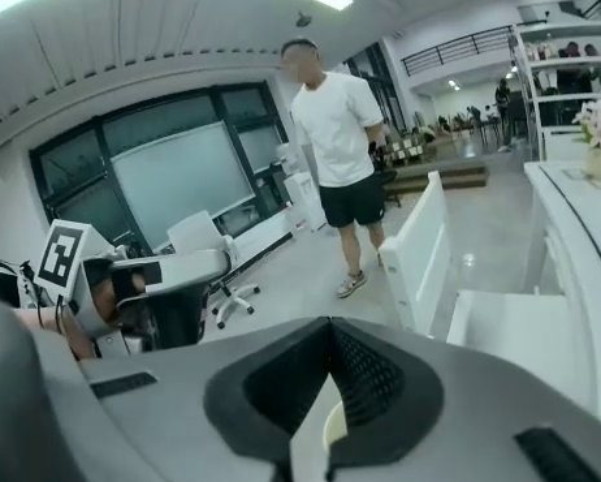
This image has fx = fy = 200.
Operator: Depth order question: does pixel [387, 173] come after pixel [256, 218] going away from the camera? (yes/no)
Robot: No
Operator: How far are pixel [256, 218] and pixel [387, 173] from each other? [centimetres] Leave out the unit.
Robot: 207
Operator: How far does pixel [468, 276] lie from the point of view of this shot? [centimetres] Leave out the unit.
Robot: 100
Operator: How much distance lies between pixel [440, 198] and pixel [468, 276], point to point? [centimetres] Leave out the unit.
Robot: 99
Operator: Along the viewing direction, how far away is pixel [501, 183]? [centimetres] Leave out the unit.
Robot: 170
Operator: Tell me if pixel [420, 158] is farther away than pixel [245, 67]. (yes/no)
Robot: Yes
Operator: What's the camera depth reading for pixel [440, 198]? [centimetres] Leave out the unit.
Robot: 43
